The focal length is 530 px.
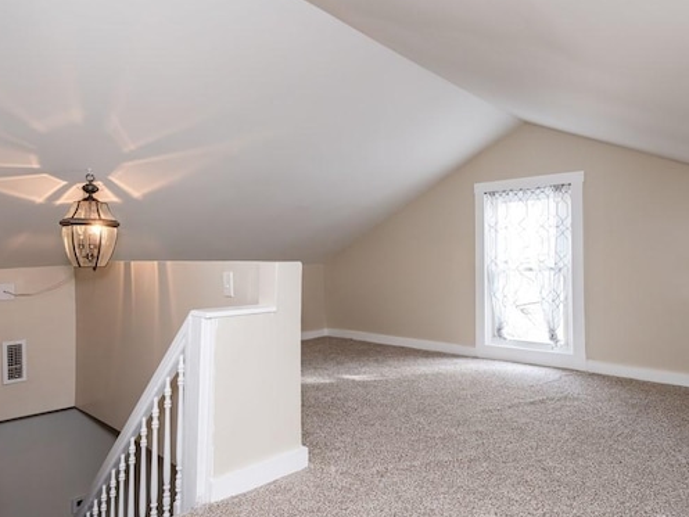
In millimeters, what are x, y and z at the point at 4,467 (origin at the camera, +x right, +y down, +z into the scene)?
(-3018, 1861, 4792)

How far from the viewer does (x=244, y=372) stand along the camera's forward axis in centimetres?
255

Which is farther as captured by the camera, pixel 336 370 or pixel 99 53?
pixel 336 370

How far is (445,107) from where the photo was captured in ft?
14.6

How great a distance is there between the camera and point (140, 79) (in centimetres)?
293

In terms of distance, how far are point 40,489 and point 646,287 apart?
580cm

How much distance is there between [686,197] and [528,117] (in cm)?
143

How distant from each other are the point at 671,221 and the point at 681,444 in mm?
2089

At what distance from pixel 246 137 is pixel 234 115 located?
0.28 m

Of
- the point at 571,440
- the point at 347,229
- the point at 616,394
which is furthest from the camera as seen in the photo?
the point at 347,229

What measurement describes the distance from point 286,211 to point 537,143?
252 cm

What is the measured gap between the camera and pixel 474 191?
220 inches

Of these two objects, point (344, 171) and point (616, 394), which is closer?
point (616, 394)

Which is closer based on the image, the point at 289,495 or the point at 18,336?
the point at 289,495

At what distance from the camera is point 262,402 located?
104 inches

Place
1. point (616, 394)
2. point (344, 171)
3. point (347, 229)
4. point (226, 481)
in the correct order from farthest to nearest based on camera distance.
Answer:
point (347, 229), point (344, 171), point (616, 394), point (226, 481)

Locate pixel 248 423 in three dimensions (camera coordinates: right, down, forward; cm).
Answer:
(-46, 79, 256)

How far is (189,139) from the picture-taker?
3.58 m

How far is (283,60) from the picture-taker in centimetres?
323

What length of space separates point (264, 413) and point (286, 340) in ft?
1.23

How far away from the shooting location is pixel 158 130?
11.1ft

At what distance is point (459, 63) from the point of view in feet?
10.3

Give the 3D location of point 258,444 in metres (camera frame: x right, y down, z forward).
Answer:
(-0.42, 0.90, 2.60)
